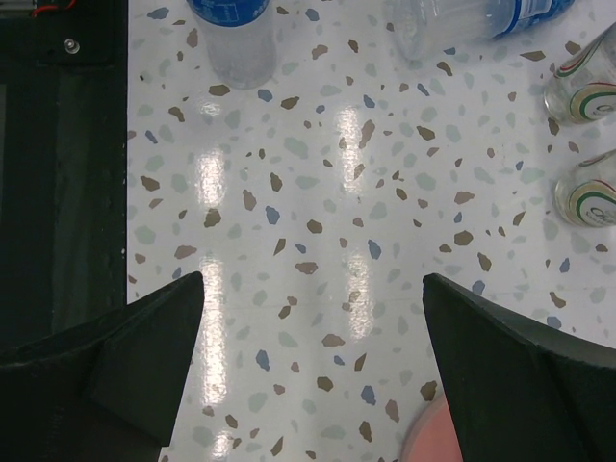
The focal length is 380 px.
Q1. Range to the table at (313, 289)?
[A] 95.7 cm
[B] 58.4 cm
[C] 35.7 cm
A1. C

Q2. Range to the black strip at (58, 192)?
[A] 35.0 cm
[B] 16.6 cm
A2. A

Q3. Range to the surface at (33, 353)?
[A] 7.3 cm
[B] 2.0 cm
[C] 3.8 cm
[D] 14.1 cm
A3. A

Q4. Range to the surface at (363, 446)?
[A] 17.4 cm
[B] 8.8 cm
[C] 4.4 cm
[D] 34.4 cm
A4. D

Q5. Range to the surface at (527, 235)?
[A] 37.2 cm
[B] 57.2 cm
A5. A

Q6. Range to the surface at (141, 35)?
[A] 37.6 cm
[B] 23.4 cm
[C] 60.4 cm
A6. A

